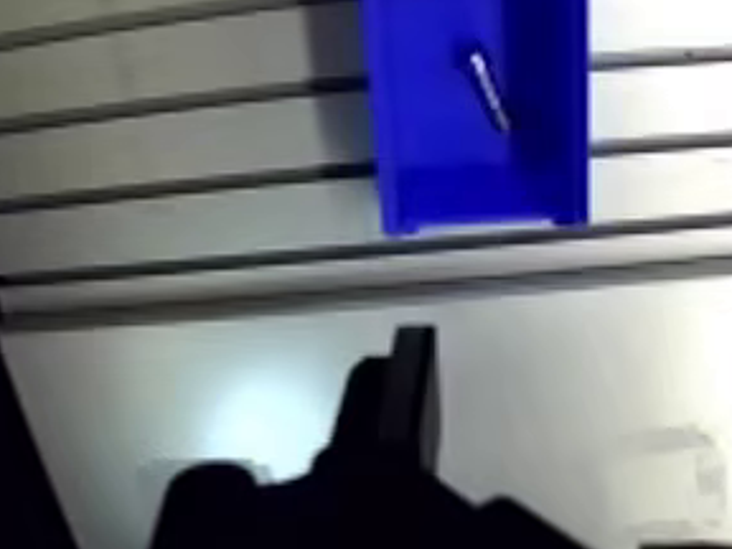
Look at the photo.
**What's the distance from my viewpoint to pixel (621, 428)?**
60.0 centimetres.

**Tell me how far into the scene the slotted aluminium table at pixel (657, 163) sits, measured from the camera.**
52.7 centimetres.

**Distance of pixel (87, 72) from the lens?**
53.1 centimetres.

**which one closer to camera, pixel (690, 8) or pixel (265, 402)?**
Pixel (690, 8).

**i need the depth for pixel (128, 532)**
67.1 centimetres.

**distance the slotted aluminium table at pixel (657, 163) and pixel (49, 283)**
37.7 centimetres.

